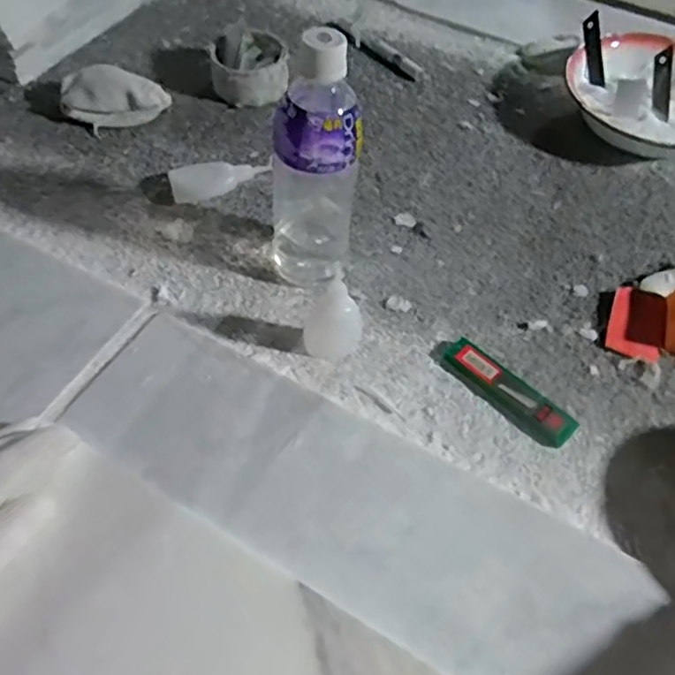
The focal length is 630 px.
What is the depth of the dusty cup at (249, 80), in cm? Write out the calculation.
Endpoints: (210, 67), (288, 67)
True size ~ 8.7 cm
Apparent size = 288 - 210 = 78 px
Distance = focal length * true size / apparent size = 630 * 8.7 / 78 = 70.3 cm
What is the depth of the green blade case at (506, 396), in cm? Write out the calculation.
Endpoints: (447, 349), (568, 440)
True size ~ 11.9 cm
Apparent size = sqrt((568 - 447)**2 + (440 - 349)**2) = 151 px
Distance = focal length * true size / apparent size = 630 * 11.9 / 151 = 49.6 cm
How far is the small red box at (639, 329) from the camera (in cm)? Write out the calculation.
Endpoints: (639, 289), (639, 359)
True size ~ 6.1 cm
Apparent size = 359 - 289 = 70 px
Distance = focal length * true size / apparent size = 630 * 6.1 / 70 = 54.9 cm
